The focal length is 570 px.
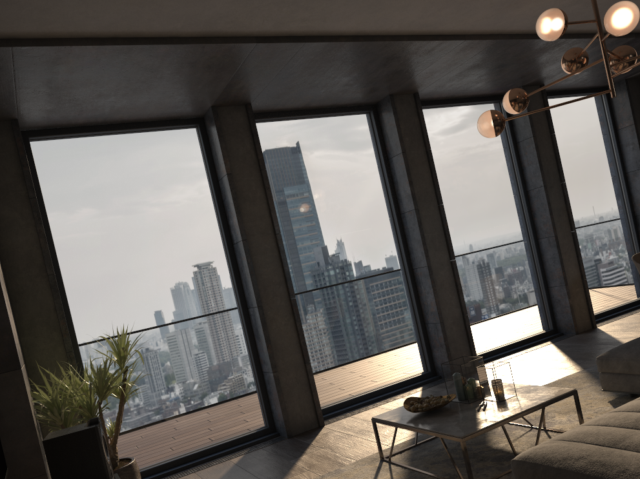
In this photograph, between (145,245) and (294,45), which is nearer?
(294,45)

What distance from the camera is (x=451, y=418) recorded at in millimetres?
3363

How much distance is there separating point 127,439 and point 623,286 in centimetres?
652

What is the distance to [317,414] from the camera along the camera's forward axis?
507cm

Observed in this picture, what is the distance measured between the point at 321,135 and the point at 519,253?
2.85 metres

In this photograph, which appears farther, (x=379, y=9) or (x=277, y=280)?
(x=277, y=280)

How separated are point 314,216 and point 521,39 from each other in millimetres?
2454

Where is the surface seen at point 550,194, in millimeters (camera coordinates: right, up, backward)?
(2745, 532, -6892)

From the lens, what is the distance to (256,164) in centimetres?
524

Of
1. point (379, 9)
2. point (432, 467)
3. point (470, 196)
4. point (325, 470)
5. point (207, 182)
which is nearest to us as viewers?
point (432, 467)

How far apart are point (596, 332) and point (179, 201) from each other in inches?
194

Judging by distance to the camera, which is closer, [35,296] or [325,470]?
[325,470]

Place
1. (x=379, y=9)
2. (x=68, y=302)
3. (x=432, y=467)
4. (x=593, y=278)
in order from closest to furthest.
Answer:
1. (x=432, y=467)
2. (x=379, y=9)
3. (x=68, y=302)
4. (x=593, y=278)

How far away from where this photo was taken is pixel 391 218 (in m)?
6.14

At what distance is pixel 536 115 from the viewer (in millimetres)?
6982

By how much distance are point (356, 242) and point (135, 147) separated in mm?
2302

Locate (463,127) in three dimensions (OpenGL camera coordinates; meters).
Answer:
(1.67, 1.30, -6.80)

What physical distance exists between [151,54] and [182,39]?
232 mm

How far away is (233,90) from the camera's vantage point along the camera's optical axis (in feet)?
16.0

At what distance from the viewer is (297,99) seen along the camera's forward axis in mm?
5485

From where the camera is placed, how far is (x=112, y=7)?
331cm

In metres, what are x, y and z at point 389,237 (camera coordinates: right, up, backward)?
(0.74, 0.02, -6.09)

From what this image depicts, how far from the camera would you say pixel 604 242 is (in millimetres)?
7608
